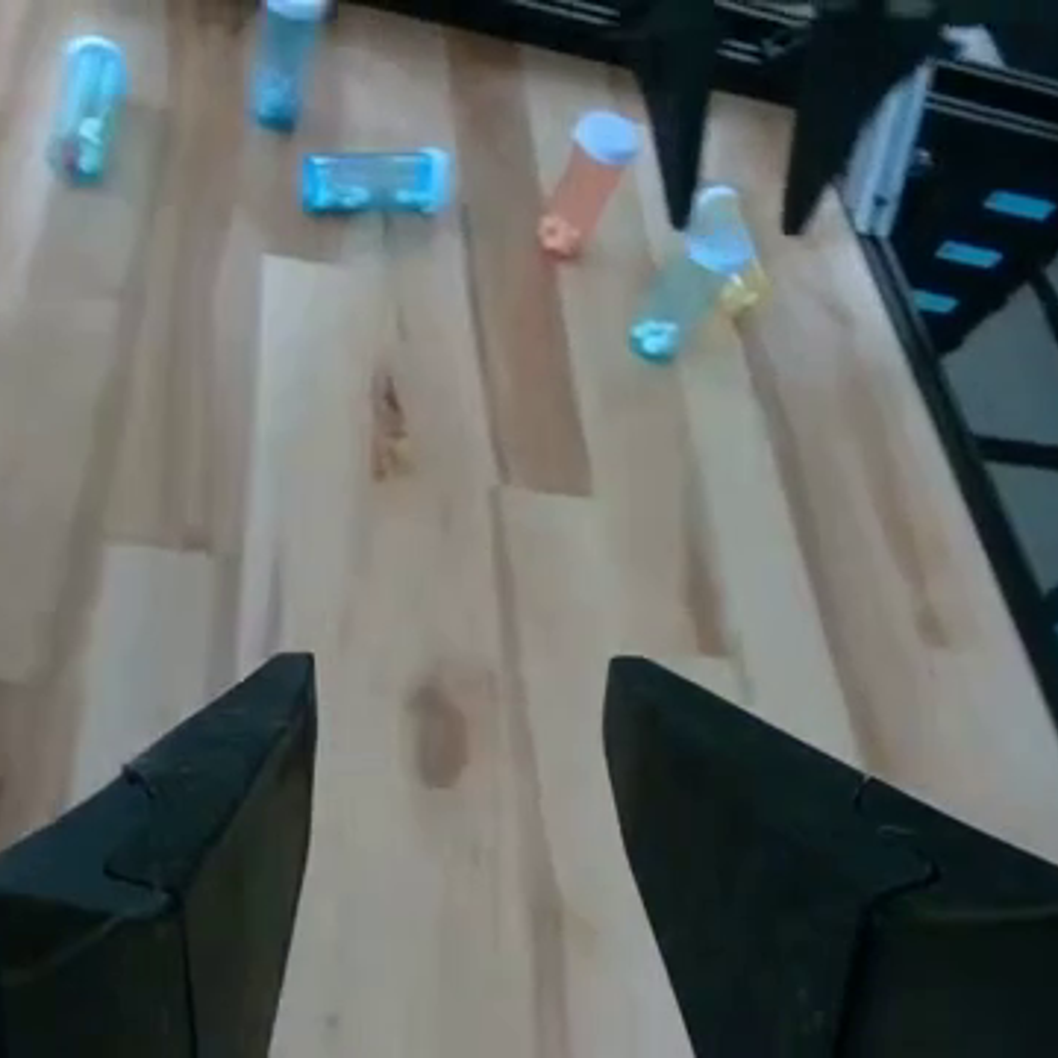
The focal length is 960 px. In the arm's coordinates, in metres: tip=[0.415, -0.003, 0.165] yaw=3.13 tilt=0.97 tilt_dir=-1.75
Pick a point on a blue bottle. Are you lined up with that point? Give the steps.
Blue bottle: at (277, 57)
Where the gripper would land, going straight down: (273, 972)
Error right in the image ≈ -0.030 m
Error up in the image ≈ 0.354 m
Image right, in the arm's axes = (cos(yaw), sin(yaw)) = (cos(3.13), sin(3.13)) = (-1.000, 0.012)
Image up, in the arm's axes = (-sin(yaw), cos(yaw)) = (-0.012, -1.000)
Move = error right * image right + error up * image up = -0.030 * (-1.000, 0.012) + 0.354 * (-0.012, -1.000) = (0.026, -0.354) m
Target = tip + move = (0.415, -0.003) + (0.026, -0.354) = (0.441, -0.357) m
Distance to move = sqrt(0.026^2 + (-0.354)^2) = 0.355 m
Lined up (within 0.02 m)? 0.355 >= 0.02, so no
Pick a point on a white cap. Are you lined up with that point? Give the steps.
White cap: at (603, 130)
Where the gripper would land, going straight down: (273, 972)
Error right in the image ≈ 0.103 m
Error up in the image ≈ 0.310 m
Image right, in the arm's axes = (cos(yaw), sin(yaw)) = (cos(3.13), sin(3.13)) = (-1.000, 0.012)
Image up, in the arm's axes = (-sin(yaw), cos(yaw)) = (-0.012, -1.000)
Move = error right * image right + error up * image up = 0.103 * (-1.000, 0.012) + 0.310 * (-0.012, -1.000) = (-0.107, -0.309) m
Target = tip + move = (0.415, -0.003) + (-0.107, -0.309) = (0.308, -0.312) m
Distance to move = sqrt((-0.107)^2 + (-0.309)^2) = 0.327 m
Lined up (within 0.02 m)? 0.327 >= 0.02, so no
